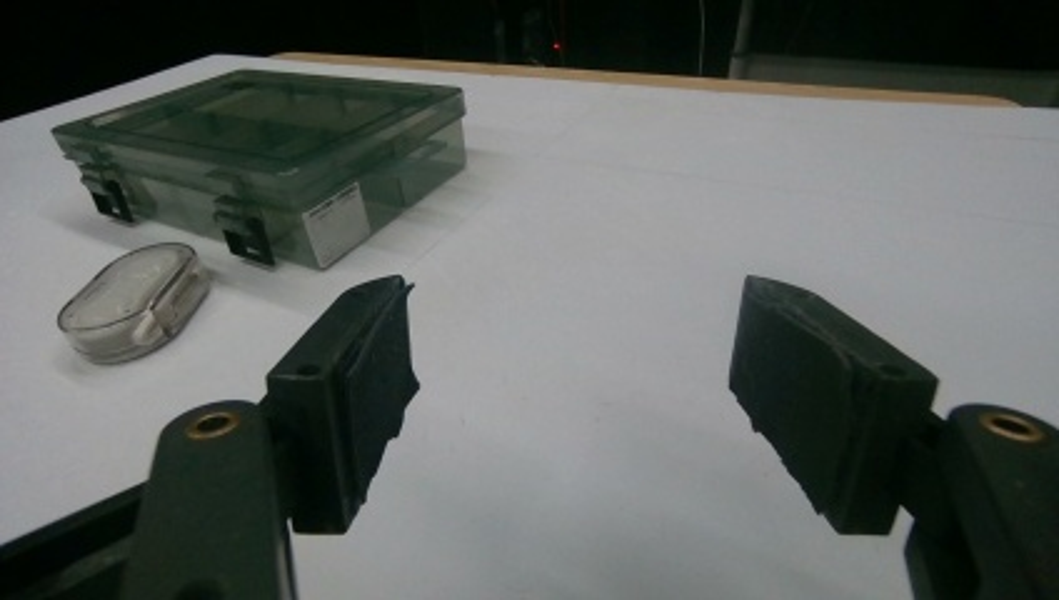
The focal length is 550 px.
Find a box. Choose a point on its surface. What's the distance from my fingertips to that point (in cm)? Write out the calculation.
Where the fingertips would meet: at (571, 331), depth ≈ 11.2 cm
Box: at (273, 161), depth ≈ 23.7 cm
Forward = object depth − fingertip depth = 23.7 − 11.2 = 12.5 cm
Right of the fingertips ≈ -12.0 cm
Down from the fingertips ≈ -6.7 cm
Distance = √(forward² + right² + down²) = √(12.5² + (-12.0)² + (-6.7)²) = 18.6 cm
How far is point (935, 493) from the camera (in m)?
0.064
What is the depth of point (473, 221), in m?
0.285
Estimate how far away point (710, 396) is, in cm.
18.1
